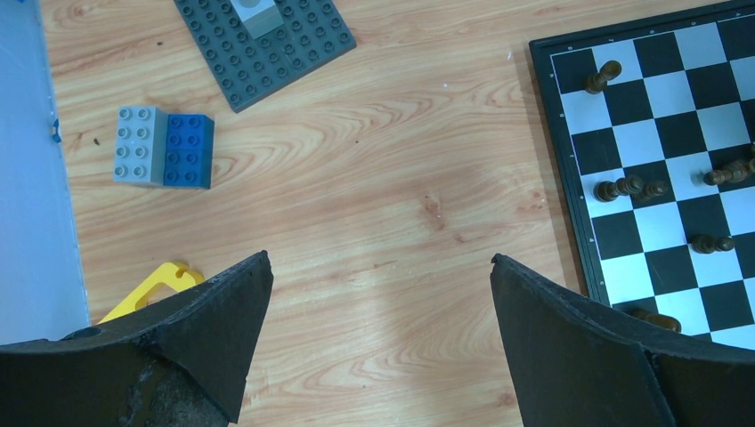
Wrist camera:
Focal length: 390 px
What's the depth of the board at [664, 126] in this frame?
approximately 31.7 cm

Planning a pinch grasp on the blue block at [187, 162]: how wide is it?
approximately 3.8 cm

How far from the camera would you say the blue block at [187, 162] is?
approximately 32.9 cm

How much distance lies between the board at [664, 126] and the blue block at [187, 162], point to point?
approximately 40.3 cm

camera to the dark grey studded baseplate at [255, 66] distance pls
approximately 34.8 cm

